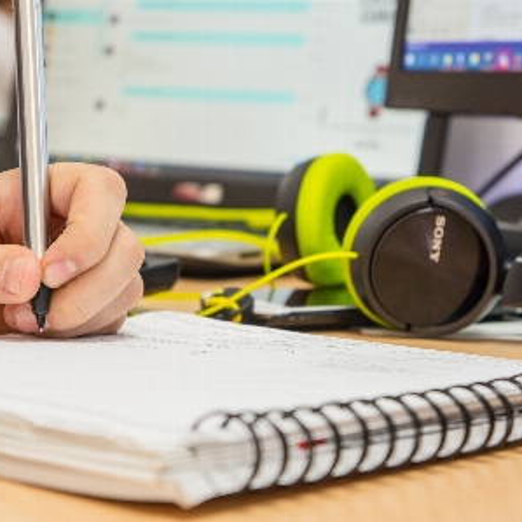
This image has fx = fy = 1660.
I need to know if the green headphones is closer than 200 cm to the camera.
yes

Find the difference in distance from the camera, the point at (358, 119) versus the point at (336, 170). Give it in cm. Tell me briefly.
Looks like 22.5 cm.

Distance of the point at (425, 95) from the lens (cm)? Tell me briefly.
Maybe 115.1 cm.

How far does the point at (152, 280) lie from the point of view of this shot (cm)? Tell me briefly.
The depth is 105.7 cm.

